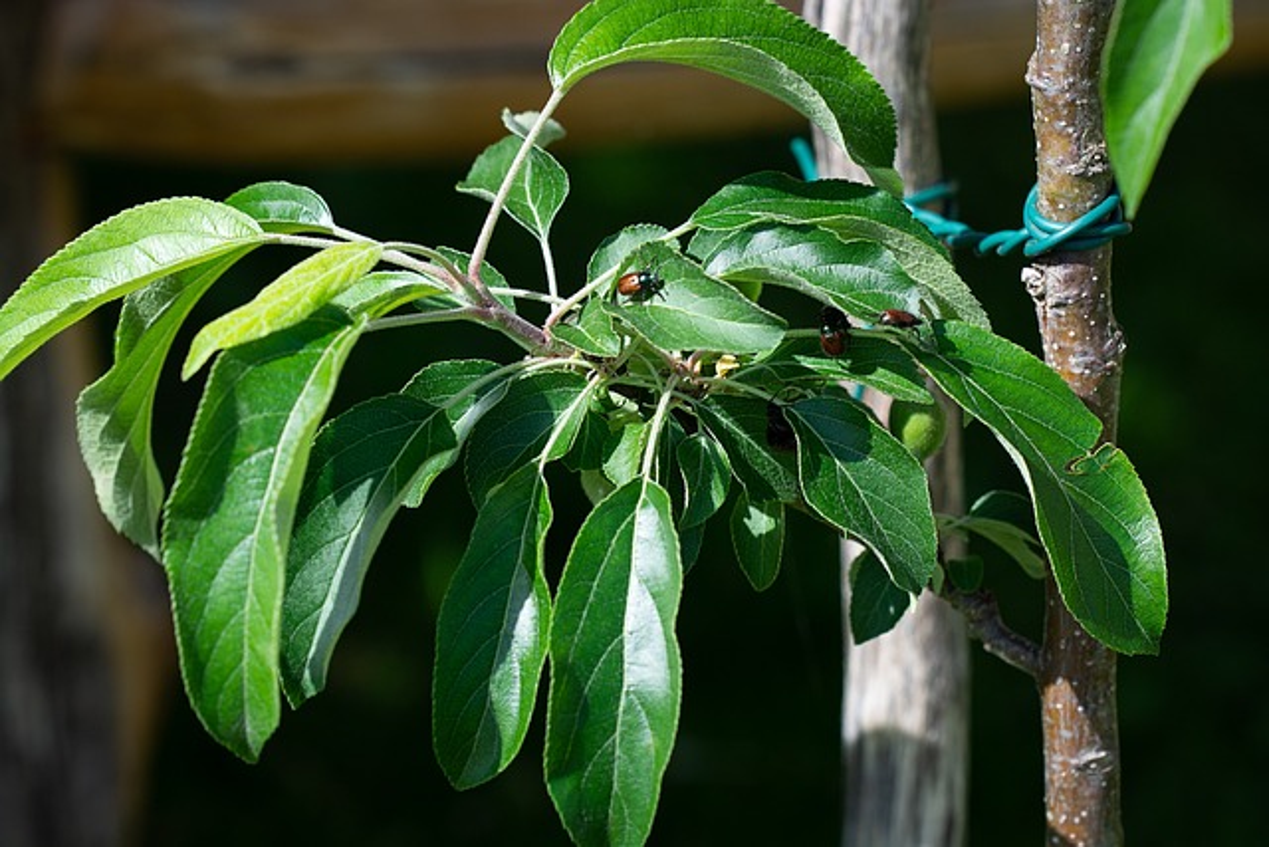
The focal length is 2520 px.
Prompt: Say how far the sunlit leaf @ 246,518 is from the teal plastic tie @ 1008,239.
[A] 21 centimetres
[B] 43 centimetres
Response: A

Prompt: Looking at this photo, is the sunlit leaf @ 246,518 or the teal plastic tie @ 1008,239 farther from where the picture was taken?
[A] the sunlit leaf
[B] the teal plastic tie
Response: B

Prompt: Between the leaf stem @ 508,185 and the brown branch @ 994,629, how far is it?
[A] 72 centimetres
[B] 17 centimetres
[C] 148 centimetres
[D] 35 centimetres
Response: B

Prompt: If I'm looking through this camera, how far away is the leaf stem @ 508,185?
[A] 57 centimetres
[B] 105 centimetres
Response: A

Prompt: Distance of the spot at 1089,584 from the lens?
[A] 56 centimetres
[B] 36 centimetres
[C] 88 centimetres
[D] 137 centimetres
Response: A

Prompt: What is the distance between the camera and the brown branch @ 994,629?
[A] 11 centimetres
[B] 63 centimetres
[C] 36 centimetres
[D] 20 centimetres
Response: B

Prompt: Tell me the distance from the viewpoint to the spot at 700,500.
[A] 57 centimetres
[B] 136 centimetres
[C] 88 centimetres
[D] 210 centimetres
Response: A

